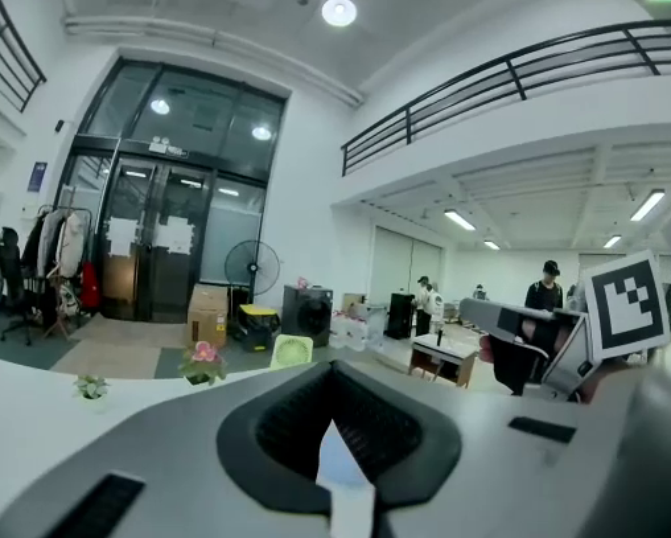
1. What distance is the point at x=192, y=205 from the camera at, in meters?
About 2.837 m.
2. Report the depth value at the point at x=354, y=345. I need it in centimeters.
About 322.2 cm.
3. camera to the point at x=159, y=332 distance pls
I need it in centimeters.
About 231.6 cm.
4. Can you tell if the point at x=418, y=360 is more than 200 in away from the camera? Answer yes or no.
No.
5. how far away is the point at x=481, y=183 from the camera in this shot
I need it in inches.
About 103.0 in.
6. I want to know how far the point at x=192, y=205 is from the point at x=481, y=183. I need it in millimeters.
About 4717 mm.
